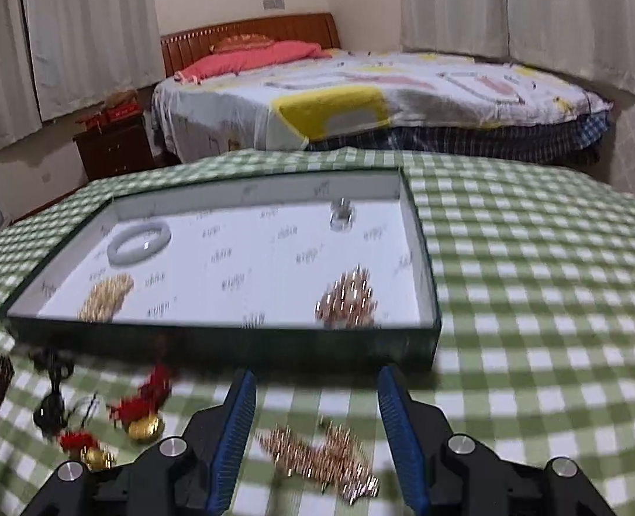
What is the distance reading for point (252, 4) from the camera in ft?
7.260

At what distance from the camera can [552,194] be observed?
0.344 meters

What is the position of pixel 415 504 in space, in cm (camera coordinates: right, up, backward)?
(2.1, -5.2, -6.2)

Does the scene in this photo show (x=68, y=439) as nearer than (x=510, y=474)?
No

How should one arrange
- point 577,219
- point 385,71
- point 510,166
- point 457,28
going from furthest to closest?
point 457,28, point 385,71, point 510,166, point 577,219

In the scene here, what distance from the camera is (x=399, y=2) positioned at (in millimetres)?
1883

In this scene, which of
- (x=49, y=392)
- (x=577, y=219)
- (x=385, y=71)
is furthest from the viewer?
(x=385, y=71)

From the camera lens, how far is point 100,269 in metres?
0.302

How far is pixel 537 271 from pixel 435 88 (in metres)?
0.646

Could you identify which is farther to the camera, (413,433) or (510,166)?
(510,166)

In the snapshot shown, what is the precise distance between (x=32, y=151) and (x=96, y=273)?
8.145 feet

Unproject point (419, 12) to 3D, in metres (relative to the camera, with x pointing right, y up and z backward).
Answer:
(0.590, 1.450, -1.679)

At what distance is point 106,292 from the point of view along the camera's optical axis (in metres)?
0.241

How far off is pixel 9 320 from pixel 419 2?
2.269 meters

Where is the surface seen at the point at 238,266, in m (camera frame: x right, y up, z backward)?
(-0.062, -0.006, -0.276)

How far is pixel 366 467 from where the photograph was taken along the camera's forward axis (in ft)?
0.446

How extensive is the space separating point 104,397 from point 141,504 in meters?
0.164

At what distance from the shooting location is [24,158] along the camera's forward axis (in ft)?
5.989

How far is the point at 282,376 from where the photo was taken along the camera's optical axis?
0.186m

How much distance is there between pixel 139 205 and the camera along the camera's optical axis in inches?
14.90

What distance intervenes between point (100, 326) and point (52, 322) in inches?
1.94

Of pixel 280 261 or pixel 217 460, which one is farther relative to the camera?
pixel 280 261

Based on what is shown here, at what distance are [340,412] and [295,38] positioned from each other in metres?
2.903
